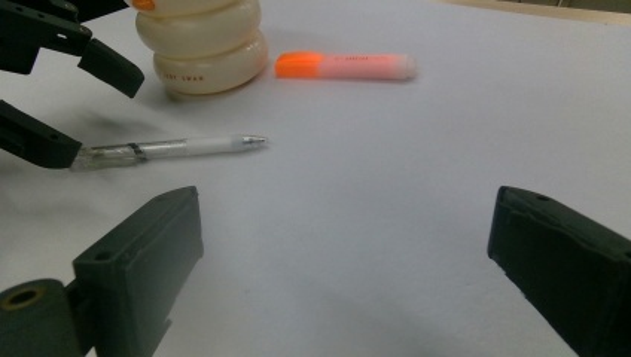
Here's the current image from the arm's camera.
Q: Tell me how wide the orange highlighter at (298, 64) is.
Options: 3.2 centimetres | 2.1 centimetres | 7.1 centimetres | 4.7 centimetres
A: 2.1 centimetres
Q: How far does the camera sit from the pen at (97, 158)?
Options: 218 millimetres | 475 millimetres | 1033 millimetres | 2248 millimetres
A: 218 millimetres
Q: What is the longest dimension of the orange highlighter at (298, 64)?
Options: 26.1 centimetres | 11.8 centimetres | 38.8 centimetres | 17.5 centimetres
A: 11.8 centimetres
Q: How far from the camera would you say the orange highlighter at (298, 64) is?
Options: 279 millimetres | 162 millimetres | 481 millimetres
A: 279 millimetres
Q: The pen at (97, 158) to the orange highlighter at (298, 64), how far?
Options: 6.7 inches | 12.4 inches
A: 6.7 inches
